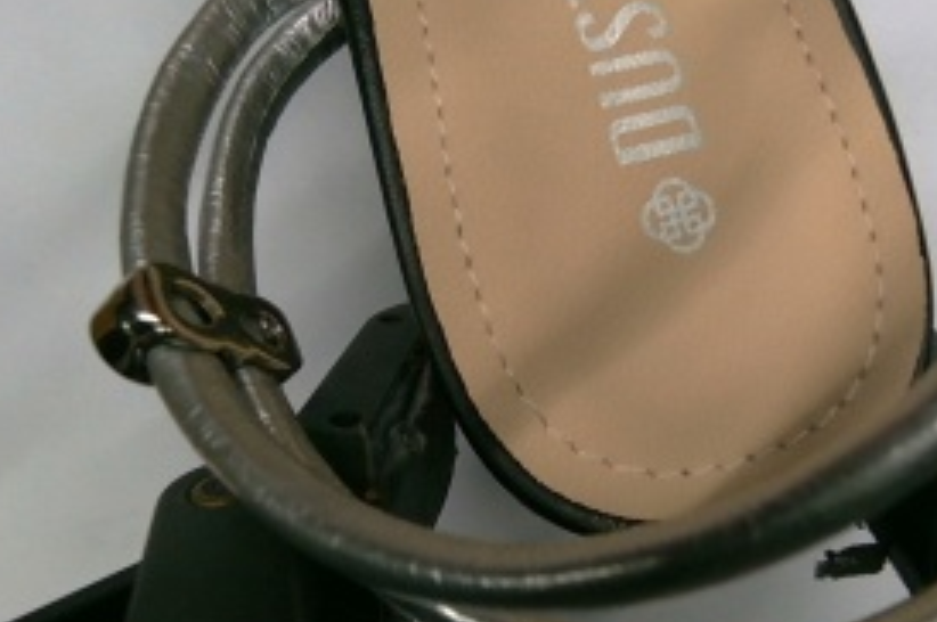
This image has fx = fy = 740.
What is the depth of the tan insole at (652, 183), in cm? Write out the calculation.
True span: about 4.8 cm
Opposite edges: (418, 231), (887, 137)
Span in pixels = sqrt((887 - 418)^2 + (231 - 137)^2) = 478 px
Distance = focal length * true span / span in pixels = 740 * 4.8 / 478 = 7.4 cm
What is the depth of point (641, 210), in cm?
7.3
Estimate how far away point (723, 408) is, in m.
0.070
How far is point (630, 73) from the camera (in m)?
0.075
